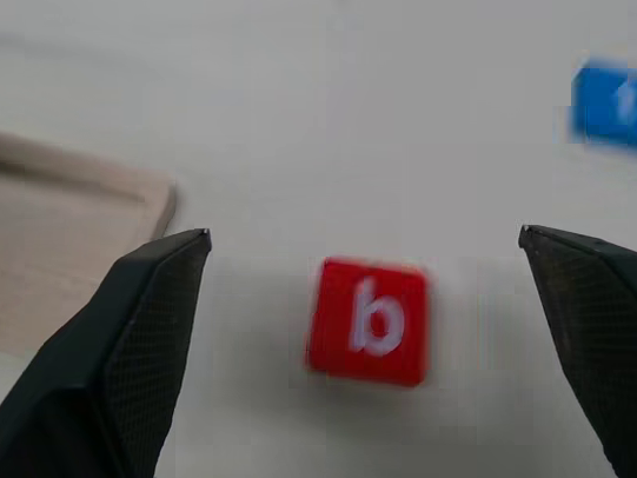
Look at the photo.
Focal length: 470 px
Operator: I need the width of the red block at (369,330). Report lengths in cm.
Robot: 3.1 cm.
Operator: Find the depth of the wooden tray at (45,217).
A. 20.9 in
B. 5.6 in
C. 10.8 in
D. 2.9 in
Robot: B.
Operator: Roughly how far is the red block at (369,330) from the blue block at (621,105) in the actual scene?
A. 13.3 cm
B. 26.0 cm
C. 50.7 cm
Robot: A.
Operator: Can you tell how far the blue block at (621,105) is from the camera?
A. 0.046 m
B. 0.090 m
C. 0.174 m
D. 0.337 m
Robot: C.
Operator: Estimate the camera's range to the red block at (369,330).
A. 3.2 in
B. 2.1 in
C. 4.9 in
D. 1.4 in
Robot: C.
